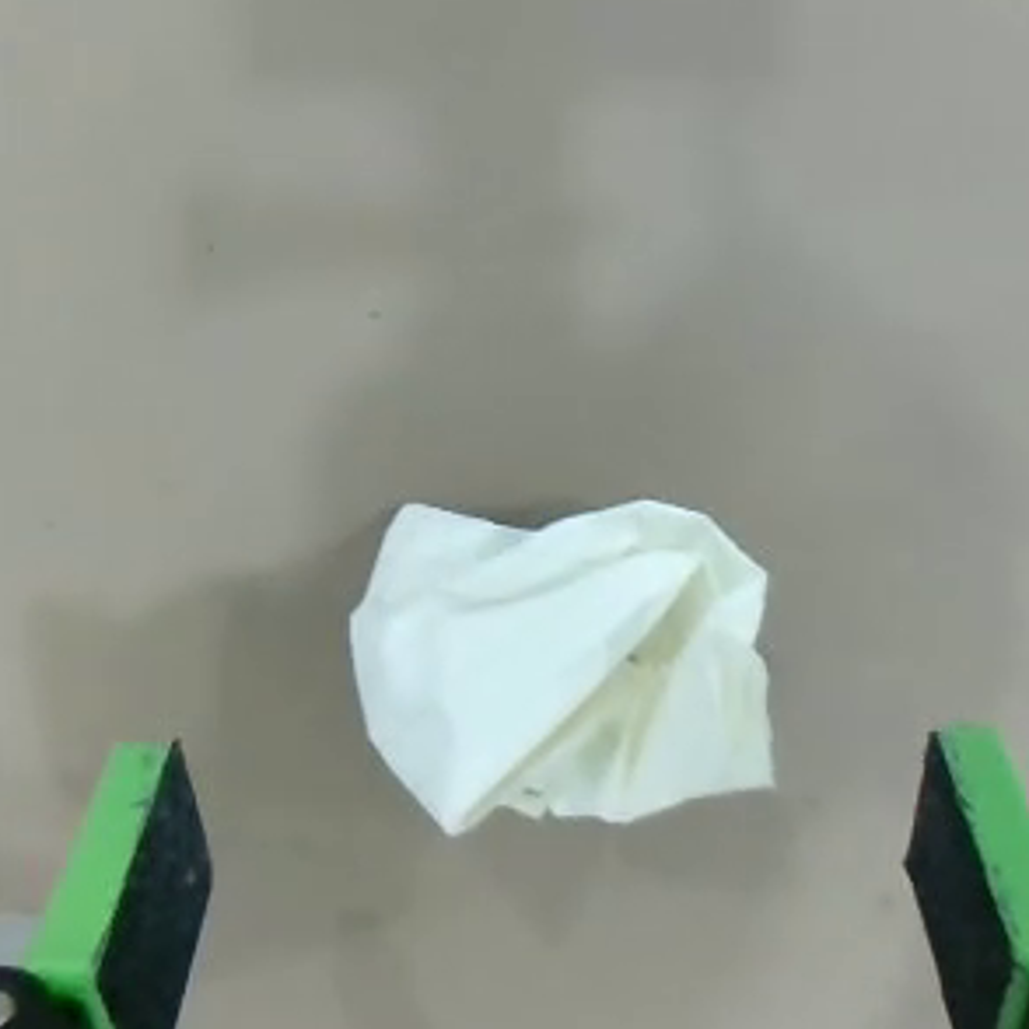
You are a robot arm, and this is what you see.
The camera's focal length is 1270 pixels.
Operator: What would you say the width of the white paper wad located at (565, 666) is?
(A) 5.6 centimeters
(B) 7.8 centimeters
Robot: A
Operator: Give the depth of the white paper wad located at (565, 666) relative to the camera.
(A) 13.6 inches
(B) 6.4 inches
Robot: B
